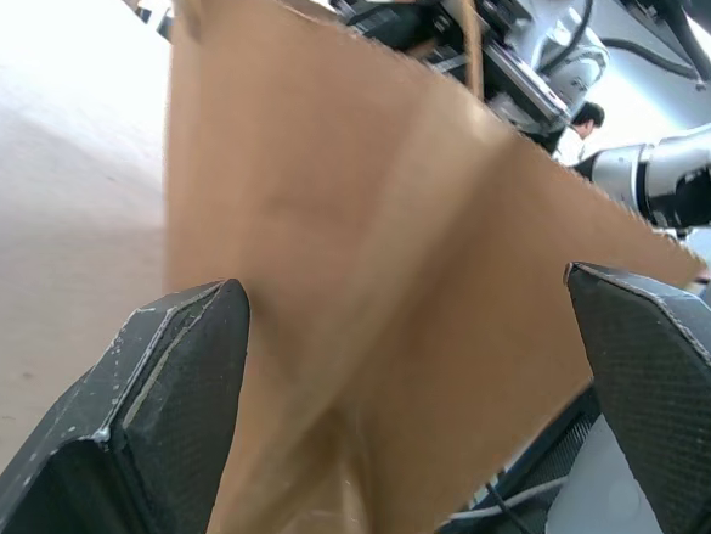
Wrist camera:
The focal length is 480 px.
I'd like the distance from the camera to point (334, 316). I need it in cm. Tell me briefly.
From where the picture was taken, point (334, 316) is about 9.5 centimeters away.
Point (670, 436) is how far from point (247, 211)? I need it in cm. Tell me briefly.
In the real scene, point (247, 211) and point (670, 436) are separated by 8.3 centimeters, point to point.
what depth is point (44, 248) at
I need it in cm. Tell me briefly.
Relative to the camera, point (44, 248) sits at a depth of 19.3 centimeters.
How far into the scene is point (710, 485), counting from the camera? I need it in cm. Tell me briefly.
Along the camera's viewing axis, point (710, 485) is 6.2 centimeters out.
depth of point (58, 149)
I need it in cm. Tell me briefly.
Point (58, 149) appears at a camera distance of 25.4 centimeters.
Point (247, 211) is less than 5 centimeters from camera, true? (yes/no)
no
